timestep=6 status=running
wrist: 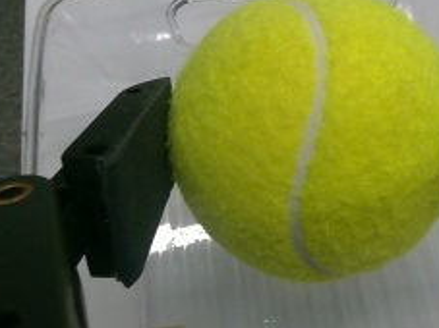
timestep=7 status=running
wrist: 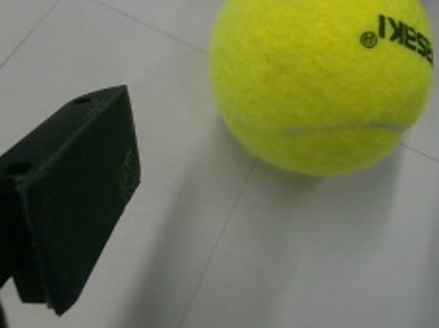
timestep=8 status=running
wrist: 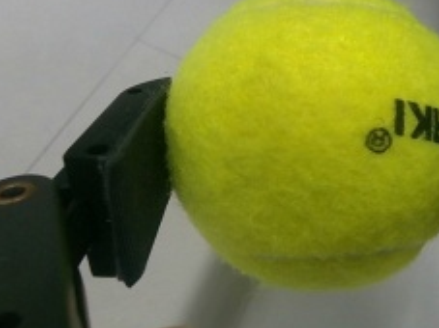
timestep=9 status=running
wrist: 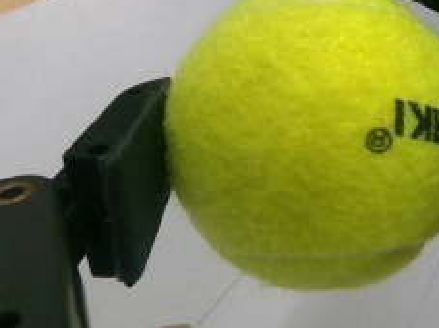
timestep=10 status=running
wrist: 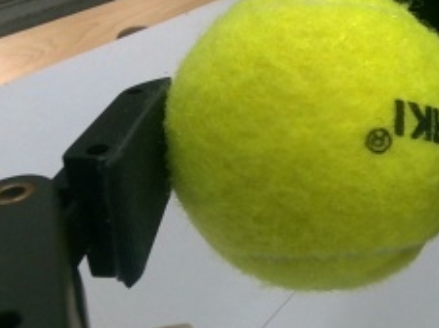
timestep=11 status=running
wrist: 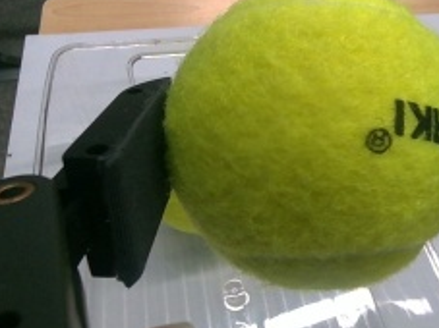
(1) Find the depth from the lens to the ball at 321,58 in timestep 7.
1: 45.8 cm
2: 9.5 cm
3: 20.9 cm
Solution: 2: 9.5 cm
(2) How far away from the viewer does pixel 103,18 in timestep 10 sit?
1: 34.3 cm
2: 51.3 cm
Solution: 2: 51.3 cm
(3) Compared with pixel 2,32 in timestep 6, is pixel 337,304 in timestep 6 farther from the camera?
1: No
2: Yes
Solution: 1: No
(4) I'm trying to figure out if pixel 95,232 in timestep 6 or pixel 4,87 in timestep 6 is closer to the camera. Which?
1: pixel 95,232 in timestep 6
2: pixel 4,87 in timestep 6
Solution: 1: pixel 95,232 in timestep 6
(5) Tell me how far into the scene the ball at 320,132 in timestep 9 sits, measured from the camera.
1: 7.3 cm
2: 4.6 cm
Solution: 1: 7.3 cm
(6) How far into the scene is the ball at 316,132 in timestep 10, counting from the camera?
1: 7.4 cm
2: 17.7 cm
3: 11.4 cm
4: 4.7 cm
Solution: 1: 7.4 cm
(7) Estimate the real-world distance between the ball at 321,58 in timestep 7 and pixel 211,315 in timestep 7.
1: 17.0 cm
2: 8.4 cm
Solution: 2: 8.4 cm
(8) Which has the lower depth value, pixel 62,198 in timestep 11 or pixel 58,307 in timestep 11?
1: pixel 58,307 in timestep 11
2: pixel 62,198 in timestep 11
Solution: 1: pixel 58,307 in timestep 11
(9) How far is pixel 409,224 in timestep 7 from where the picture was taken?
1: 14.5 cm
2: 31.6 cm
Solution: 1: 14.5 cm
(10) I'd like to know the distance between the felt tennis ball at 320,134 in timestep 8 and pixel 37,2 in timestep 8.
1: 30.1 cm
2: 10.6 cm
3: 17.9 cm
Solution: 3: 17.9 cm
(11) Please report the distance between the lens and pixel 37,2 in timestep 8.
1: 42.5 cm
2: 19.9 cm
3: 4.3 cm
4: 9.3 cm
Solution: 2: 19.9 cm
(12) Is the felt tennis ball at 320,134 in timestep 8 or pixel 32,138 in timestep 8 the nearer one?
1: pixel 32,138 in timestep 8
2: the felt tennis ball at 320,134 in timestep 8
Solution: 2: the felt tennis ball at 320,134 in timestep 8
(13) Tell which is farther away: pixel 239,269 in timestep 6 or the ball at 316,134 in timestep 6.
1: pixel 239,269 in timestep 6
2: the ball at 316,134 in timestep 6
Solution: 1: pixel 239,269 in timestep 6
